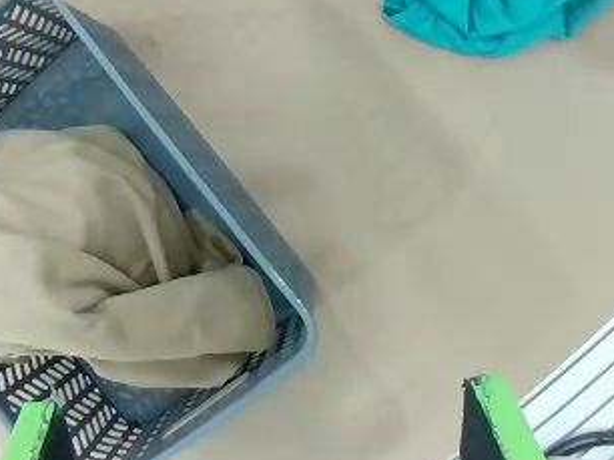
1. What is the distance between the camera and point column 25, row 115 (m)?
Looks like 0.561 m.
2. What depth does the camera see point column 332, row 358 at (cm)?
Estimated at 56.7 cm.
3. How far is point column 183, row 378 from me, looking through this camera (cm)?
47.3 cm.
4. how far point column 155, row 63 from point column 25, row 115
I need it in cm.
About 12.0 cm.
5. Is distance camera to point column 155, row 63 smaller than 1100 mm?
yes
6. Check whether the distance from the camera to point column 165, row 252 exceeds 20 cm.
yes
